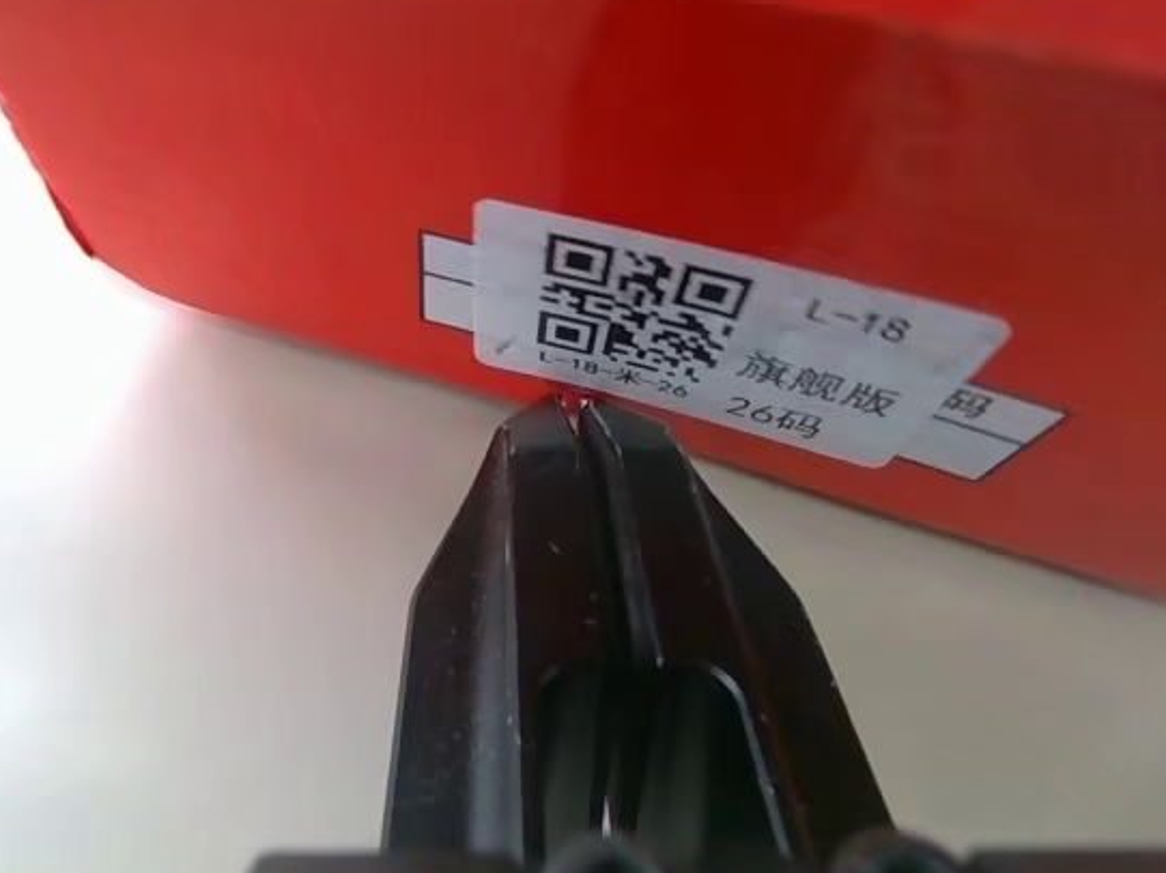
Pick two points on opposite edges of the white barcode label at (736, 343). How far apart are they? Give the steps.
Physical span ~ 4.8 cm
Edges: (474, 279), (948, 395)
Span in the image = sqrt((948 - 474)**2 + (395 - 279)**2) = 488 px
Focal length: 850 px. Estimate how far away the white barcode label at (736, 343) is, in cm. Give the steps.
Distance = focal length * physical span / span in the image = 850 * 4.8 / 488 = 8.4 cm
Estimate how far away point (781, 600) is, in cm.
6.6
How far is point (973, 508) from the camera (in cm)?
9.6
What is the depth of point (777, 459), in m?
0.101
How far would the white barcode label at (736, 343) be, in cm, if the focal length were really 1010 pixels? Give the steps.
Distance = focal length * physical span / span in the image = 1010 * 4.8 / 488 = 9.9 cm
